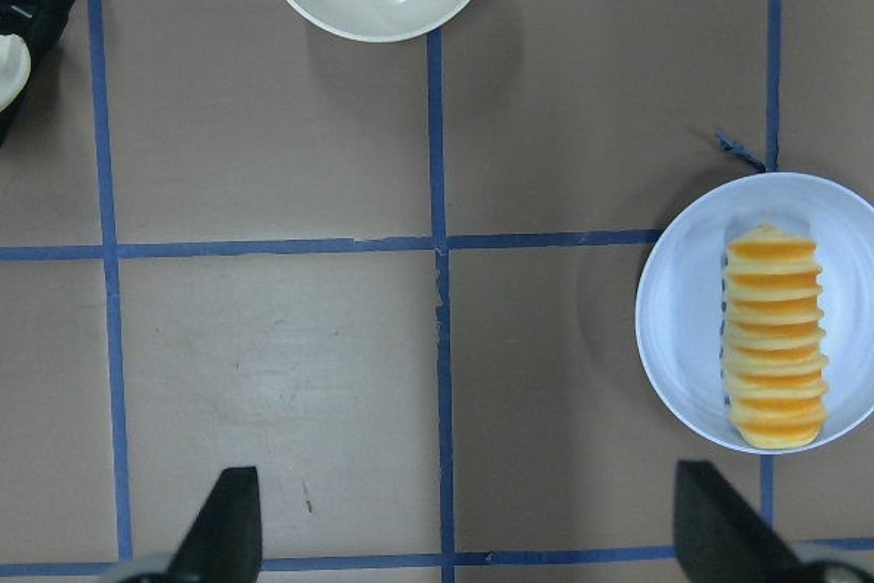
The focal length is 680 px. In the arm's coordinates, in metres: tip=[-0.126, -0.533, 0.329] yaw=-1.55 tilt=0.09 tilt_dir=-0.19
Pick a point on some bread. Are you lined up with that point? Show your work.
Bread: at (775, 360)
Going straight down, the gripper lands at: (422, 303)
Offset right in the picture ≈ 0.234 m
Offset up in the picture ≈ -0.038 m
Picture right, in the arm's axes = (cos(yaw), sin(yaw)) = (cos(-1.55), sin(-1.55)) = (0.021, -1.000)
Picture up, in the arm's axes = (-sin(yaw), cos(yaw)) = (1.000, 0.021)
Move = offset right * picture right + offset up * picture up = 0.234 * (0.021, -1.000) + (-0.038) * (1.000, 0.021) = (-0.033, -0.235) m
Goal = tip + move = (-0.126, -0.533) + (-0.033, -0.235) = (-0.159, -0.768) m
Distance to move = sqrt((-0.033)^2 + (-0.235)^2) = 0.237 m
Lined up (within 0.02 m)? 0.237 >= 0.02, so no
